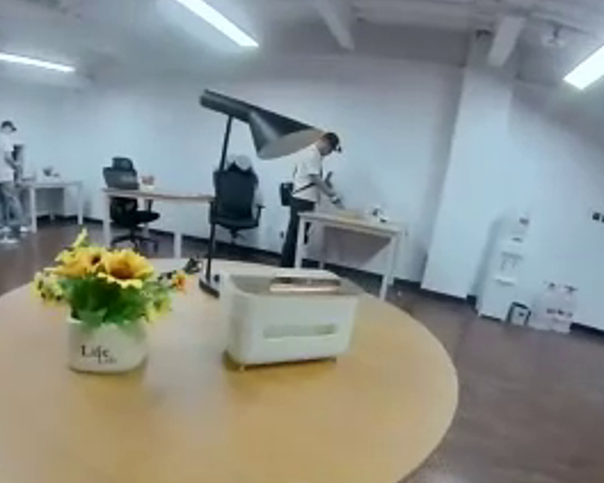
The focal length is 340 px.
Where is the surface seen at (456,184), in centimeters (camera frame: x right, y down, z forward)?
(166.9, -67.0, 360.3)

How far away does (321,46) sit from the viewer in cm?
413.4

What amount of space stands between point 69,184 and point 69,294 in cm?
589.7

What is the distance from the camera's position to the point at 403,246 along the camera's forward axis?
396.9cm

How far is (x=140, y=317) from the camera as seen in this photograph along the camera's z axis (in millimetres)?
441

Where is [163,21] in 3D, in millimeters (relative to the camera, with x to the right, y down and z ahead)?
(-1781, -2851, 4125)

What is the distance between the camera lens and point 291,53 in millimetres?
4252

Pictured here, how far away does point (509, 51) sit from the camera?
3014 millimetres

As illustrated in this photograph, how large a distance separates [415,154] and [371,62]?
1228 mm

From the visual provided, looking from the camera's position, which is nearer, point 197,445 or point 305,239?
point 197,445

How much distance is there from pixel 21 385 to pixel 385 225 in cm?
340.5

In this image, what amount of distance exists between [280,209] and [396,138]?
164.8 cm

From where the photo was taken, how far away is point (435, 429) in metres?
0.385

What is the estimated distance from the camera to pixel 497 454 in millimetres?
1276

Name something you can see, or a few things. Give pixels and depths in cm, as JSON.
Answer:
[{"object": "box", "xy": [291, 317], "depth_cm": 47.8}]

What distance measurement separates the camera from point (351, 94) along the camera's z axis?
13.397 ft

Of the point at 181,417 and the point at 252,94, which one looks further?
the point at 252,94

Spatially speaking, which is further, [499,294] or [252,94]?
[252,94]
